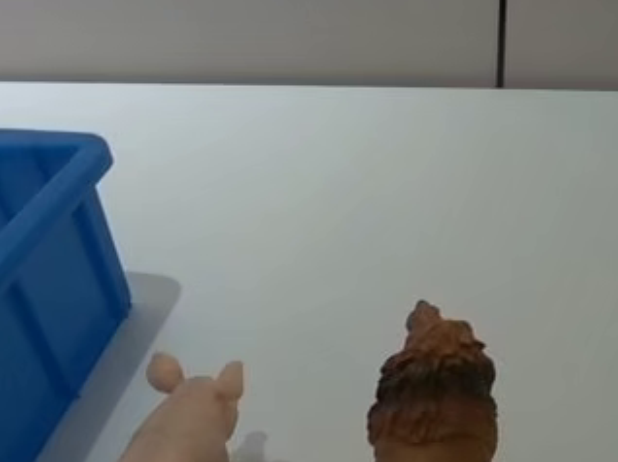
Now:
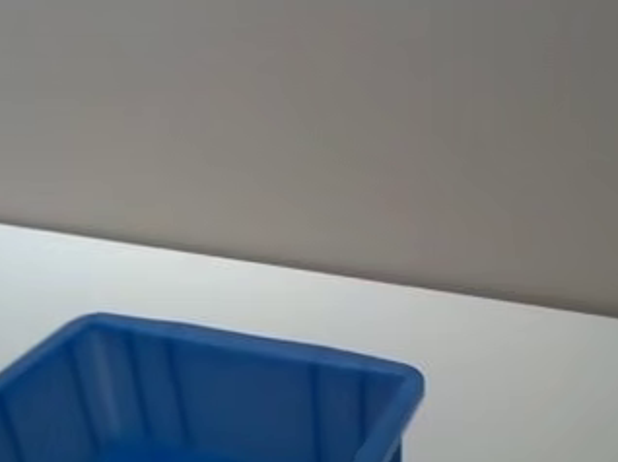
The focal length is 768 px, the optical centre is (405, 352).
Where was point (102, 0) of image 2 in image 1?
out of view
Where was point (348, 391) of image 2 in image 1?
[29, 172]
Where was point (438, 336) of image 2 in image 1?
[200, 130]
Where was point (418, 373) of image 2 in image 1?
[102, 141]
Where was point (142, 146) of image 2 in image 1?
out of view
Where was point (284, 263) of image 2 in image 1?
[32, 77]
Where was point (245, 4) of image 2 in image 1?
out of view
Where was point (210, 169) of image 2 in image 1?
out of view
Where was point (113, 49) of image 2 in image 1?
out of view
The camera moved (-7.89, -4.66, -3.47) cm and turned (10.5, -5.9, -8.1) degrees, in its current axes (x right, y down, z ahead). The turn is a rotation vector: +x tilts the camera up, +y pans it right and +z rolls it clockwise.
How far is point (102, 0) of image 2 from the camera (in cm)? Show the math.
In image 1: out of view, so can't triangulate
Depth ≈ 52.4 cm
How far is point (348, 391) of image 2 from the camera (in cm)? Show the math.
In image 1: (29, 172)
Lens distortion: small
Without the rotation = (29, 172) rotated by (-10.5, 5.9, 8.1) degrees = (149, 278)
Parallax in x = 149 − 348 = -199 px
Pixels from centre = 149 − 405 = -256 px
Depth = (focal length × move right − pixels from centre × move ahead) / parallax = (768 × (-7.89) − (-256) × (-3.47)) / (-199) = (-6059.52 − 888.32) / (-199) = -6947.84 / (-199) = 34.9 cm
